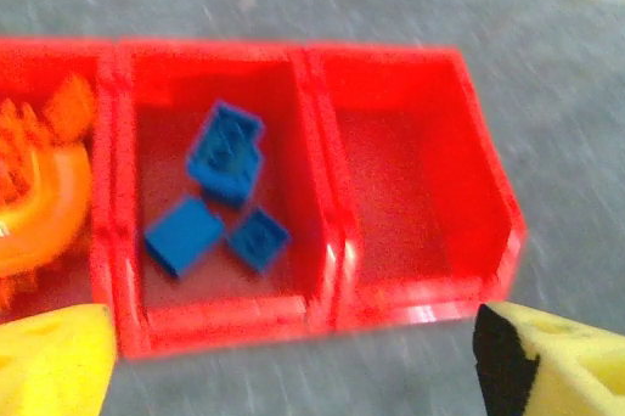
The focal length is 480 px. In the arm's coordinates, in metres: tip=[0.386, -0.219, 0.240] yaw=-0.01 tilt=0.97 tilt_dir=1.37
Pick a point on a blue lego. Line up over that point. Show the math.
Blue lego: pixel (187, 230)
Going straight down, the gripper lands at: (196, 383)
Error right in the picture ~ -0.014 m
Error up in the picture ~ 0.083 m
Picture right, in the arm's axes = (cos(yaw), sin(yaw)) = (cos(-0.01), sin(-0.01)) = (1.000, -0.010)
Picture up, in the arm's axes = (-sin(yaw), cos(yaw)) = (0.010, 1.000)
Move = error right * picture right + error up * picture up = -0.014 * (1.000, -0.010) + 0.083 * (0.010, 1.000) = (-0.013, 0.083) m
Goal = tip + move = (0.386, -0.219) + (-0.013, 0.083) = (0.373, -0.136) m
Length of the move = sqrt((-0.013)**2 + 0.083**2) = 0.084 m
Lined up before moving (within 0.02 m)? 0.084 >= 0.02, so no
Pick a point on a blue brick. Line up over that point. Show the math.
Blue brick: pixel (226, 159)
Going straight down, the gripper lands at: (196, 383)
Error right in the picture ~ 0.005 m
Error up in the picture ~ 0.122 m
Picture right, in the arm's axes = (cos(yaw), sin(yaw)) = (cos(-0.01), sin(-0.01)) = (1.000, -0.010)
Picture up, in the arm's axes = (-sin(yaw), cos(yaw)) = (0.010, 1.000)
Move = error right * picture right + error up * picture up = 0.005 * (1.000, -0.010) + 0.122 * (0.010, 1.000) = (0.006, 0.122) m
Goal = tip + move = (0.386, -0.219) + (0.006, 0.122) = (0.392, -0.097) m
Length of the move = sqrt(0.006**2 + 0.122**2) = 0.122 m
Lined up before moving (within 0.02 m)? 0.122 >= 0.02, so no
